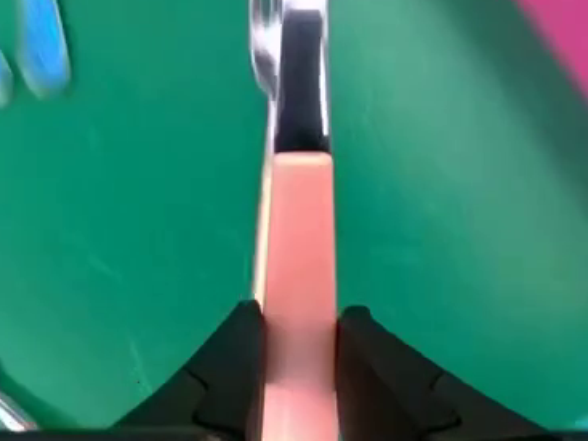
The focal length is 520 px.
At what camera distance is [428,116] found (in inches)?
7.55

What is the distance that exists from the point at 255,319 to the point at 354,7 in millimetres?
136

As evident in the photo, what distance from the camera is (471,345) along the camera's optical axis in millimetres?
201

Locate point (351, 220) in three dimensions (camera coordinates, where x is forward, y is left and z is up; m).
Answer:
(0.199, -0.021, 0.000)

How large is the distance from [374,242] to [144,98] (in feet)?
0.341

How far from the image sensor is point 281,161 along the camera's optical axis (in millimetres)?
95

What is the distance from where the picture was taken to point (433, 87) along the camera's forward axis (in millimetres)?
190

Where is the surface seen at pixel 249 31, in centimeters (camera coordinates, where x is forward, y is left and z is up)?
(19.2, 1.7, 6.9)

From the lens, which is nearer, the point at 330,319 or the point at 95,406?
the point at 330,319

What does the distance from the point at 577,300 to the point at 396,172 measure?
8.0 cm

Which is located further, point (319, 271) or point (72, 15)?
point (72, 15)

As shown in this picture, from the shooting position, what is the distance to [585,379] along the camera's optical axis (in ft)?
0.651

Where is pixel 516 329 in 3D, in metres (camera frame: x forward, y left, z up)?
(0.199, -0.082, -0.041)

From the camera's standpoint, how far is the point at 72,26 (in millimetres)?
197

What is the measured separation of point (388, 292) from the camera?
20.1 cm

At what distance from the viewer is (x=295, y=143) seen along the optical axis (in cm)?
9.5

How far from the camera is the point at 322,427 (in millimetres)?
101

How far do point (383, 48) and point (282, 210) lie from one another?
4.56 inches

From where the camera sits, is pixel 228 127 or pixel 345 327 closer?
pixel 345 327

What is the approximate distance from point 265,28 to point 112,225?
97 mm

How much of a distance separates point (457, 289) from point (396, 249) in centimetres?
2.7
